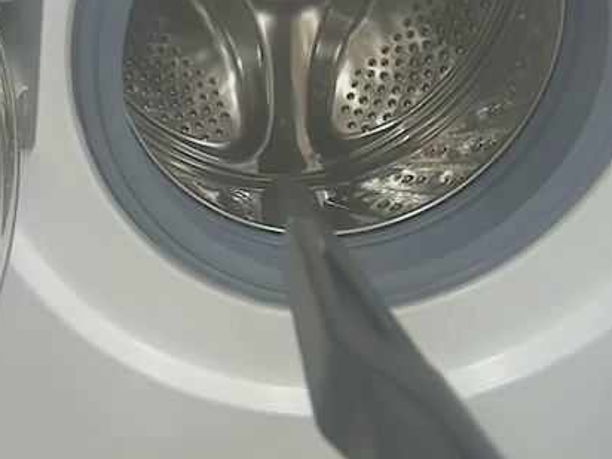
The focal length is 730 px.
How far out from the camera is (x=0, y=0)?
13.41 inches

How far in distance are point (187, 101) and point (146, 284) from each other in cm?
34.7

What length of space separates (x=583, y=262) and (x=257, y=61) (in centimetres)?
38.8

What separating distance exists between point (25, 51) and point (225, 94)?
16.05 inches

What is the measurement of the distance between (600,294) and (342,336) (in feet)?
1.579

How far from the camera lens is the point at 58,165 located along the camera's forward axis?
0.423m

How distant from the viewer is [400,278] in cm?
50.4

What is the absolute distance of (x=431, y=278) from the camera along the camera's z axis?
1.659 feet

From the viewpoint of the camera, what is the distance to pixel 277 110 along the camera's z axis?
796 millimetres

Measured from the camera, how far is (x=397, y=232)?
1.687 feet

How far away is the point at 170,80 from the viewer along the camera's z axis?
76.4cm

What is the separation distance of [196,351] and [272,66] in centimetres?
36.7

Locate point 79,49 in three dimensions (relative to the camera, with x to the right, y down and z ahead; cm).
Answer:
(-12.4, -9.9, 38.7)

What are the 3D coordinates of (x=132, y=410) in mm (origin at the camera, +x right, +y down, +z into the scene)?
(-119, 126, 506)

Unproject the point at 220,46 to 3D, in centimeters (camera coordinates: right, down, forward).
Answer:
(-8.7, -19.0, 75.2)

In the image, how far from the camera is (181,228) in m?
0.459

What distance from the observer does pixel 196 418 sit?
51.8cm

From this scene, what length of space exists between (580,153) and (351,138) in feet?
1.150
